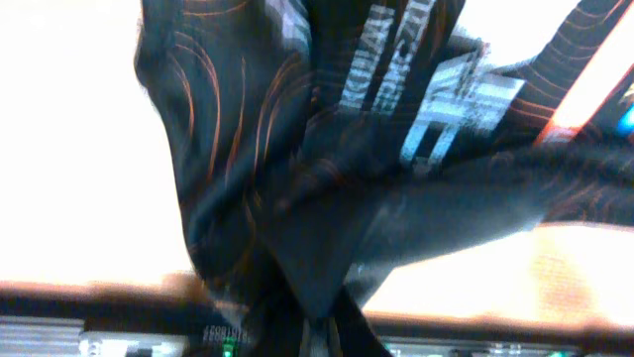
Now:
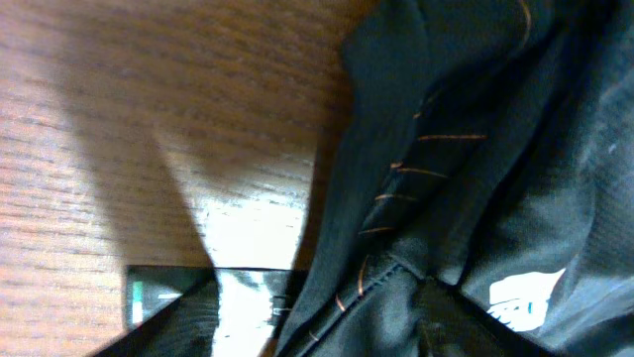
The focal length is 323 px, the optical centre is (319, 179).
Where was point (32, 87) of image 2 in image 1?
out of view
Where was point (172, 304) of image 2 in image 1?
on the gripper
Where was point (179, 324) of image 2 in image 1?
on the gripper
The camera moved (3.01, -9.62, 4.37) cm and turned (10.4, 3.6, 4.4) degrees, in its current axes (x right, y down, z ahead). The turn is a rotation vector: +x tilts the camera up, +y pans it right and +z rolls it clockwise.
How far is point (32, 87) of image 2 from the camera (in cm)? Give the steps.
In image 1: out of view, so can't triangulate
Estimated depth ≈ 6.3 cm
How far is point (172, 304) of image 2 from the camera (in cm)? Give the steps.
In image 1: it moves with the camera, so can't triangulate
Estimated depth ≈ 7.3 cm
